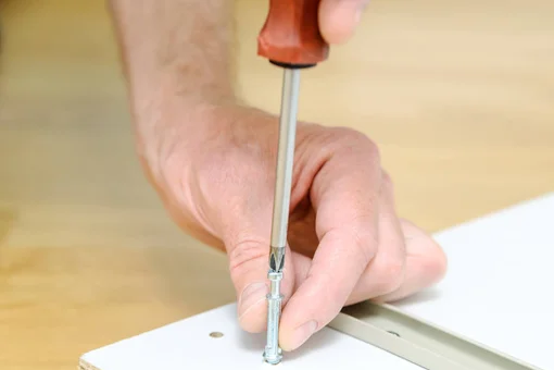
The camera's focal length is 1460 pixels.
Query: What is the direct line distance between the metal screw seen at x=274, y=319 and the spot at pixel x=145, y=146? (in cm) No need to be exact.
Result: 14
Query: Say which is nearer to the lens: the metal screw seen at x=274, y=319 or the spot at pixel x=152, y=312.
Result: metal screw seen at x=274, y=319
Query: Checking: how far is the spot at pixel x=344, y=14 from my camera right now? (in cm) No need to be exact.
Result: 47
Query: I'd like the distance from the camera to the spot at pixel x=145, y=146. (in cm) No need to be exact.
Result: 65
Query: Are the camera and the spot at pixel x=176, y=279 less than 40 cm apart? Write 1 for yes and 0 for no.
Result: 0
